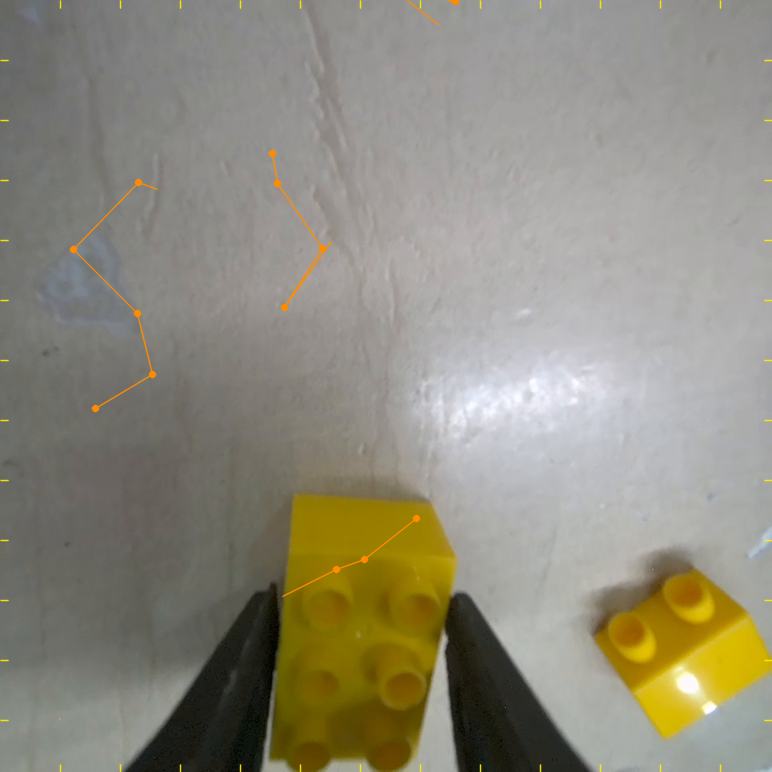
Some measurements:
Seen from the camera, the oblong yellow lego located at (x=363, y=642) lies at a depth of 8.3cm.
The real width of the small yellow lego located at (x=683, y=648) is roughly 3.1cm.
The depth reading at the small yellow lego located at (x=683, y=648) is 10.0cm.
